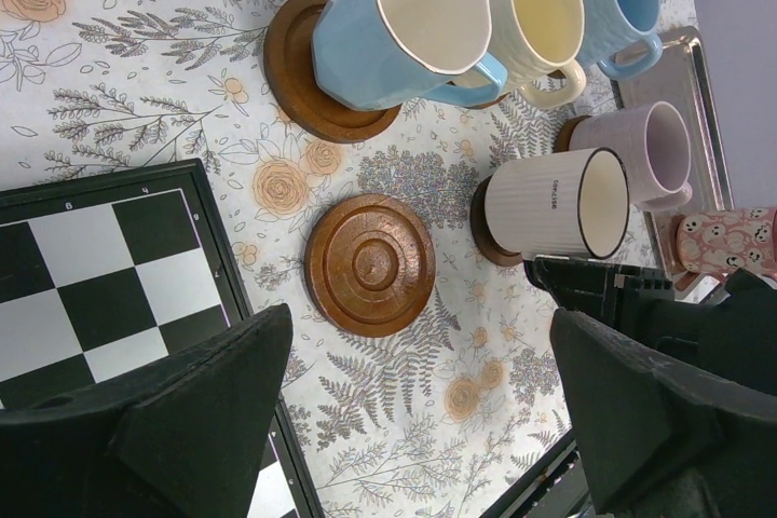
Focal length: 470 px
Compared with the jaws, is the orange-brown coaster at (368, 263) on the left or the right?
left
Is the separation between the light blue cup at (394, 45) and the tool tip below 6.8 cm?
nope
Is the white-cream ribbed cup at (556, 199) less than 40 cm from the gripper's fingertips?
yep
